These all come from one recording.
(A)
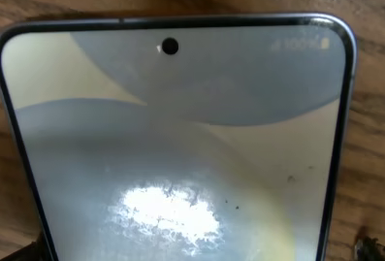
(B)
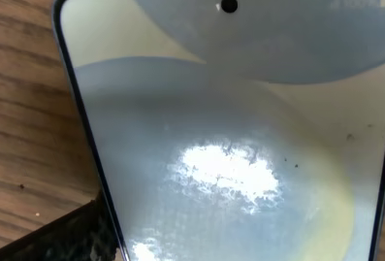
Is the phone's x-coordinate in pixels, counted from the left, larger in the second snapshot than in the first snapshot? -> yes
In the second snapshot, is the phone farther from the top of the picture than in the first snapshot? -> no
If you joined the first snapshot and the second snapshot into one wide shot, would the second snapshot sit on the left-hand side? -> yes
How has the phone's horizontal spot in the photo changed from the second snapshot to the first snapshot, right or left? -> left
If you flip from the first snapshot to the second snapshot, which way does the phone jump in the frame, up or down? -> up
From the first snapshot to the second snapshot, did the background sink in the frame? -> no
